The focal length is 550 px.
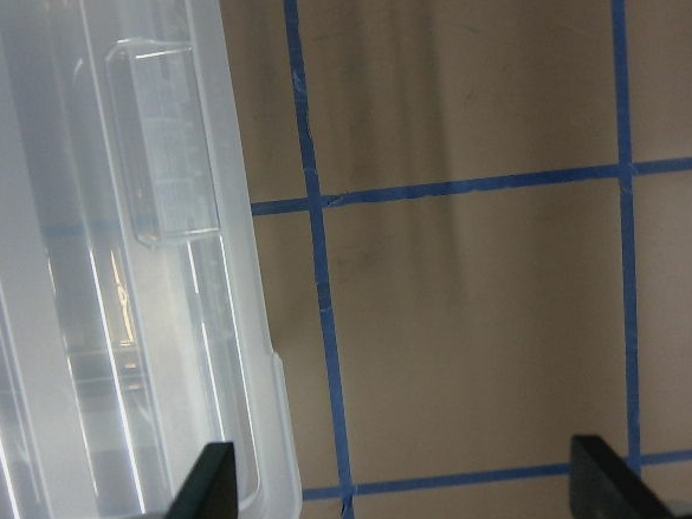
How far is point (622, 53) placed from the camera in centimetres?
39.5

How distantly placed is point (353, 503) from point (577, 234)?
0.28m

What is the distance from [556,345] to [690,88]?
0.710ft

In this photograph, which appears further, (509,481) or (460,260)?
(509,481)

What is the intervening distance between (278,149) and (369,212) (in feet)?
0.27

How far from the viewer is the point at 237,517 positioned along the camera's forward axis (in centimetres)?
14.8

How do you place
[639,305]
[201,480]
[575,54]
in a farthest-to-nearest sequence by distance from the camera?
1. [639,305]
2. [575,54]
3. [201,480]

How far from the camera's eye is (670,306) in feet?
1.39

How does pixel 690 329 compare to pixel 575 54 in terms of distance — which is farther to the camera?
pixel 690 329

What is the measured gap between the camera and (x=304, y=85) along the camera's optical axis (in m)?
0.41

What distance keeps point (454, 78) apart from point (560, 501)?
351 millimetres

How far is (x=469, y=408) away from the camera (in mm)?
441

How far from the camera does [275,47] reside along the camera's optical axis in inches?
15.78

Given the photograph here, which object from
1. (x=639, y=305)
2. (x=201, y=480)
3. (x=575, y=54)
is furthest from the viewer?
(x=639, y=305)

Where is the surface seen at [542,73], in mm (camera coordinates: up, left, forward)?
(136, -144, 399)

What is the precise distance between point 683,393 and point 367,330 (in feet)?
0.85

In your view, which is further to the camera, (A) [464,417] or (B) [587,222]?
(A) [464,417]

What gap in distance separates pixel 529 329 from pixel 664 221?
13.0 cm

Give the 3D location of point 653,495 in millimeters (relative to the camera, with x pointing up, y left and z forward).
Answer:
(-49, -64, 112)

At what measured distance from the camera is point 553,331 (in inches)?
16.89

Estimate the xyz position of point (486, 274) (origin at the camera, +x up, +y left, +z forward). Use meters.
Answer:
(-0.012, -0.109, 0.423)

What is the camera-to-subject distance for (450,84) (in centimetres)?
40.2

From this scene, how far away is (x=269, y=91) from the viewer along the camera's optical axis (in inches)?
15.97
